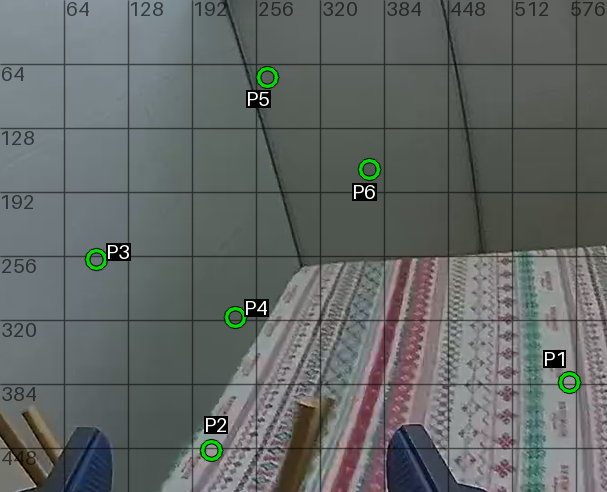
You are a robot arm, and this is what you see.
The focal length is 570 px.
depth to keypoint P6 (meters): 1.11
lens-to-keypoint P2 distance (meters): 0.48
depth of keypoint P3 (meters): 0.66
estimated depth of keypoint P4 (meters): 0.98
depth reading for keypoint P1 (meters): 0.45
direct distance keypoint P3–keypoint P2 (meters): 0.30
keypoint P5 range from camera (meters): 1.08
